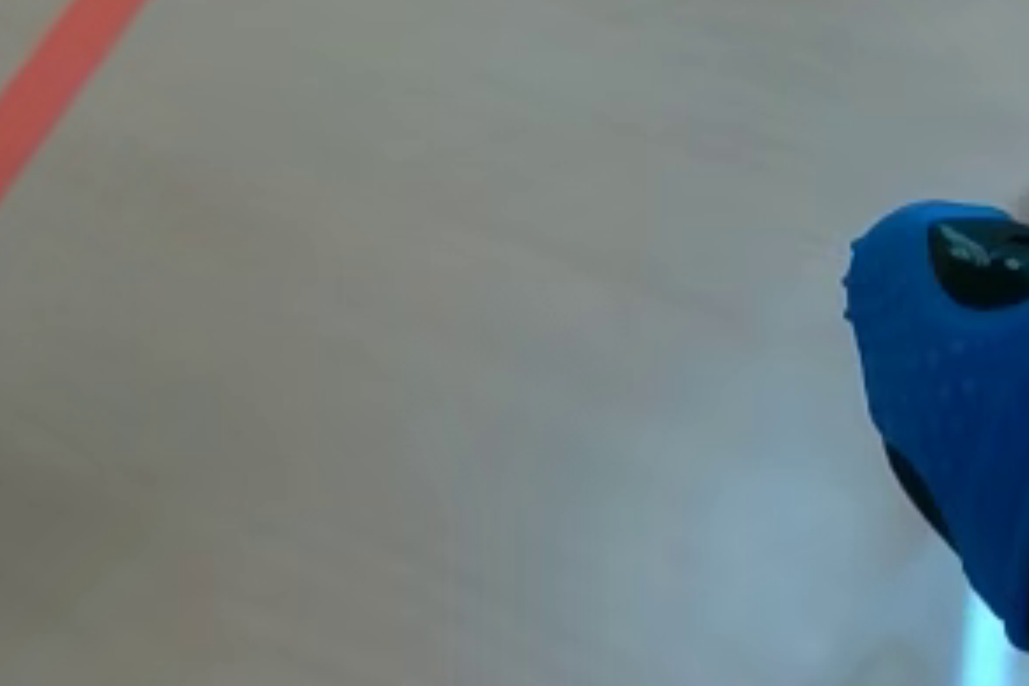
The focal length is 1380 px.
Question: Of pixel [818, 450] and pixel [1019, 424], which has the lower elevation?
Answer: pixel [818, 450]

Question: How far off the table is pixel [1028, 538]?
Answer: roughly 7.9in

